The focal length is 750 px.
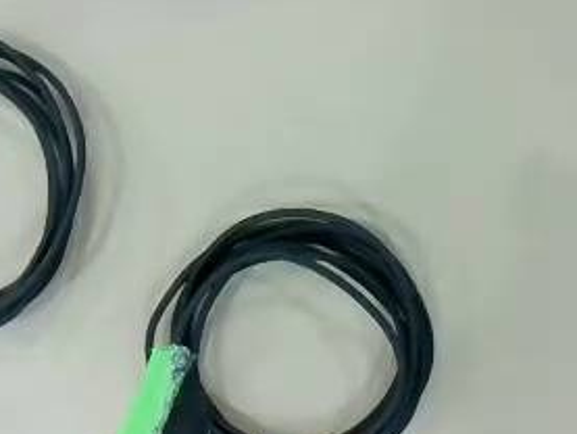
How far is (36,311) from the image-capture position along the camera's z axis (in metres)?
0.386

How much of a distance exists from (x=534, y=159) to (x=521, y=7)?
3.16 inches

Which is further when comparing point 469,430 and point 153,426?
point 469,430

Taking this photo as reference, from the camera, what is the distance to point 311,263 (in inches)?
14.07

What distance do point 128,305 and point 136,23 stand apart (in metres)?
0.145

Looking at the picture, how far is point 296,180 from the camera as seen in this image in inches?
14.76

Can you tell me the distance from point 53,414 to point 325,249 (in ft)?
0.575

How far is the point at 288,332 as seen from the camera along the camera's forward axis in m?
0.377

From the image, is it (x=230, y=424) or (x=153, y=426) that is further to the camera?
(x=230, y=424)

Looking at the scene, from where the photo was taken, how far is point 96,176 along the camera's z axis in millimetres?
382

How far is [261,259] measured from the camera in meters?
0.362

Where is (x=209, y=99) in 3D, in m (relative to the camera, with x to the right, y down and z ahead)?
(-0.041, -0.059, 0.377)

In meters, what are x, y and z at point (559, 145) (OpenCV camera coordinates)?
(0.139, -0.036, 0.366)

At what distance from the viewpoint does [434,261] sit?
0.371 metres

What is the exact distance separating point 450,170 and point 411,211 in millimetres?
29

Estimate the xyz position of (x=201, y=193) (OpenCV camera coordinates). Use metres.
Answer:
(-0.045, -0.012, 0.378)

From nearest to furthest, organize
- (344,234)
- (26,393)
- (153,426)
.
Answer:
(153,426), (344,234), (26,393)

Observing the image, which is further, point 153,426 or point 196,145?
point 196,145

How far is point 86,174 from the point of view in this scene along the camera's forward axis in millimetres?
382

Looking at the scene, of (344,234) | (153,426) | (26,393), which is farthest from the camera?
(26,393)

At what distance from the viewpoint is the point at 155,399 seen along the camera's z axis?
123mm

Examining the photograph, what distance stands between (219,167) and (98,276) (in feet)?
0.280

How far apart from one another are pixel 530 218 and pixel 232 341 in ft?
0.540
